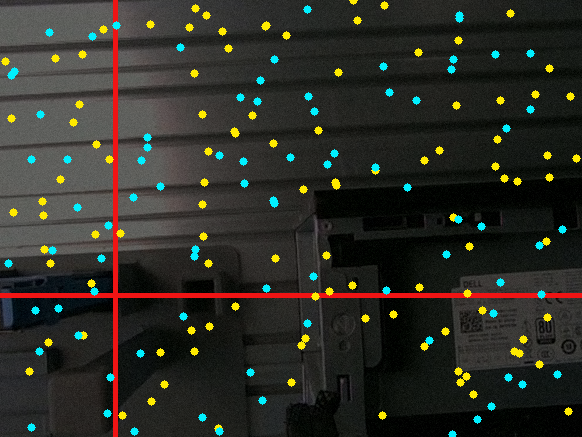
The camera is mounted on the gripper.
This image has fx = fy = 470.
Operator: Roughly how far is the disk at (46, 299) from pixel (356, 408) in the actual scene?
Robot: About 154 mm
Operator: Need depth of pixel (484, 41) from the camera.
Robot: About 384 mm
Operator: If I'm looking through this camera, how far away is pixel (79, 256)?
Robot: About 353 mm
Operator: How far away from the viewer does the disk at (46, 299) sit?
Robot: About 221 mm
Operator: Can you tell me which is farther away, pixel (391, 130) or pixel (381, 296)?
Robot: Pixel (391, 130)
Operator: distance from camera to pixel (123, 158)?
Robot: About 365 mm
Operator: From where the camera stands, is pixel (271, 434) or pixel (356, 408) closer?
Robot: Pixel (356, 408)
